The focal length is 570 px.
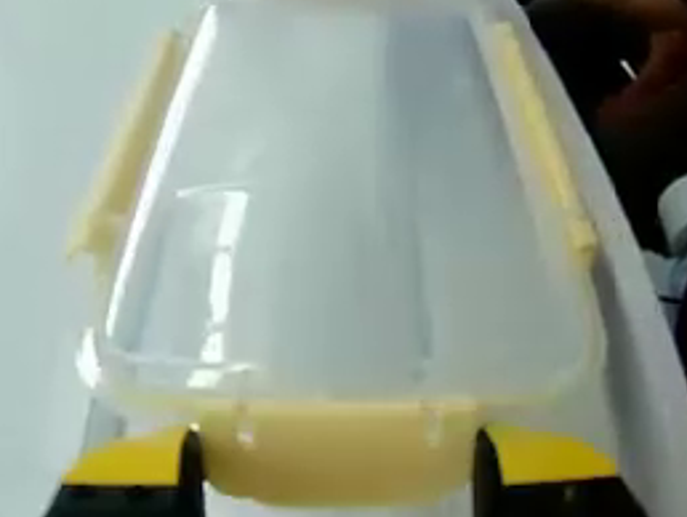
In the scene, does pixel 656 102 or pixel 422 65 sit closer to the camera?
pixel 422 65

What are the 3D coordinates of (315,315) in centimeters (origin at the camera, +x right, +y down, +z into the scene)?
(-0.7, 1.5, 15.0)

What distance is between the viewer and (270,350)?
5.63 inches

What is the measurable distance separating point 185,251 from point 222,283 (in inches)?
0.67

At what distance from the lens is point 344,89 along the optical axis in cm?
21.6

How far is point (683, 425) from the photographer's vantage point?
0.686 ft

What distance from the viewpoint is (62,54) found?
489mm

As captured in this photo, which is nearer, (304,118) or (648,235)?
(304,118)

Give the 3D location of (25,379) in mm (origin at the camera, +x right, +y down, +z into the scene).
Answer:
(-169, 71, 264)

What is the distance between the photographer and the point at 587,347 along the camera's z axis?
13.4cm

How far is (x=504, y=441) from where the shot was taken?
0.338 ft

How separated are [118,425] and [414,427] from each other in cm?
18.3

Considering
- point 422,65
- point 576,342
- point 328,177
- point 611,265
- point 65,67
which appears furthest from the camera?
point 65,67

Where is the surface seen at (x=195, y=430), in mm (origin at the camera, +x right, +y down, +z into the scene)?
(-31, 37, 113)

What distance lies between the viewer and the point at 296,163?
18.8 centimetres

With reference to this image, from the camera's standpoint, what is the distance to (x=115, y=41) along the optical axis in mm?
486

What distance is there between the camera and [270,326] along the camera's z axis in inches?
5.81

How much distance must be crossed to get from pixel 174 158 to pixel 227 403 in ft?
0.335

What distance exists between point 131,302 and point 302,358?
0.051 meters

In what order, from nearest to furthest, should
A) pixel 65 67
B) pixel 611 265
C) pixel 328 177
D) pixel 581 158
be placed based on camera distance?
pixel 328 177 → pixel 611 265 → pixel 581 158 → pixel 65 67

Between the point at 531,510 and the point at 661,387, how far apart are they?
182 mm

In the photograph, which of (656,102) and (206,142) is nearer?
(206,142)

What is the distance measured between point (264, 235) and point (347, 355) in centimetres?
4.8
